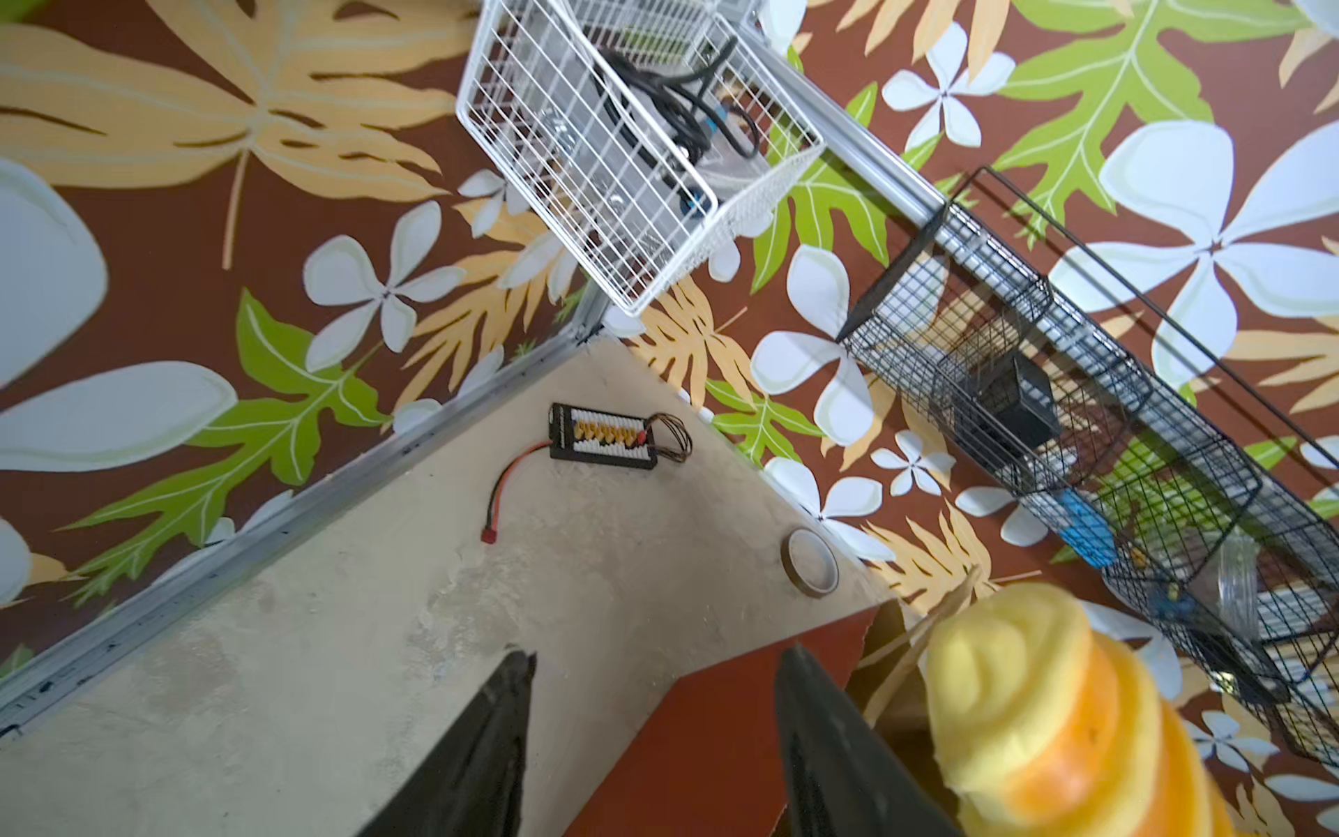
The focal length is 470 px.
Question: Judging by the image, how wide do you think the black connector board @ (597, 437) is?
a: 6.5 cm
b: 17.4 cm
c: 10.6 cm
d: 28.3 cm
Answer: a

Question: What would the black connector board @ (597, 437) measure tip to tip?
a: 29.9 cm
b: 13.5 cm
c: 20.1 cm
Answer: b

